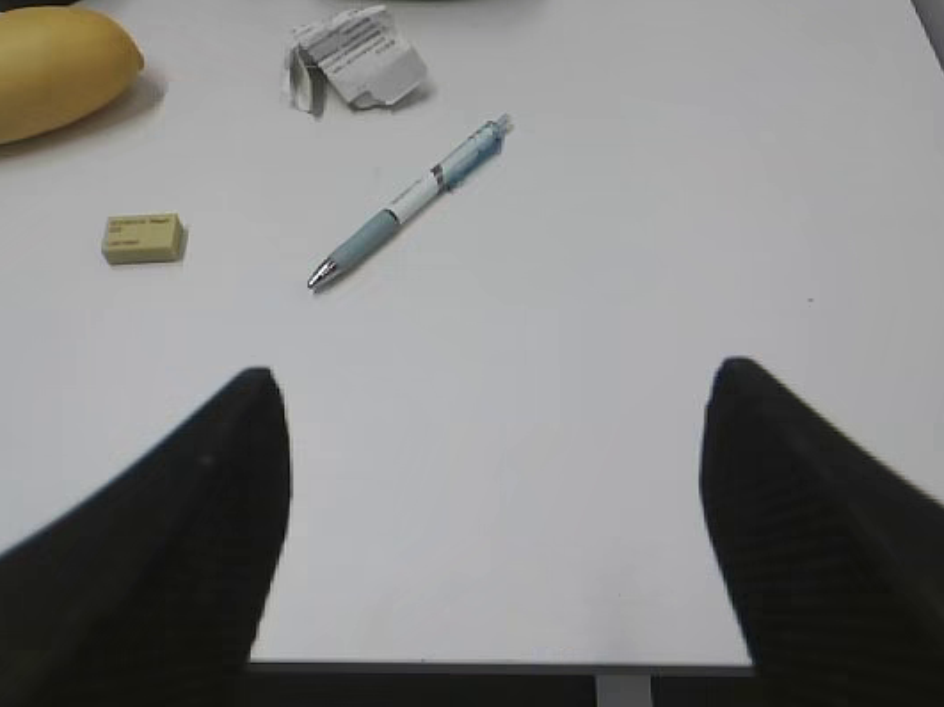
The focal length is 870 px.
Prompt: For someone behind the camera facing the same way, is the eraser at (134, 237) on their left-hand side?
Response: yes

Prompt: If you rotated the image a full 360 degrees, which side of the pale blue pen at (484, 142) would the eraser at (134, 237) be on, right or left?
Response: left

